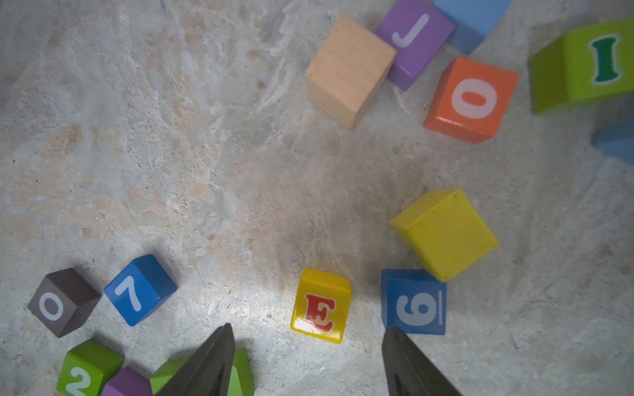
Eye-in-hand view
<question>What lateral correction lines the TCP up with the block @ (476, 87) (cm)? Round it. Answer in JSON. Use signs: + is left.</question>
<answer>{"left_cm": -8}</answer>
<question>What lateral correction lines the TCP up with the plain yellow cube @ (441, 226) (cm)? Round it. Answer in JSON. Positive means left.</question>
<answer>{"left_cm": -6}</answer>
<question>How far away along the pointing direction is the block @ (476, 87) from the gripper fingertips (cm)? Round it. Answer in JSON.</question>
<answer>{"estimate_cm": 6}</answer>
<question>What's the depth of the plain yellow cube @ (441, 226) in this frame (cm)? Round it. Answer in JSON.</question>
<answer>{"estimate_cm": 10}</answer>
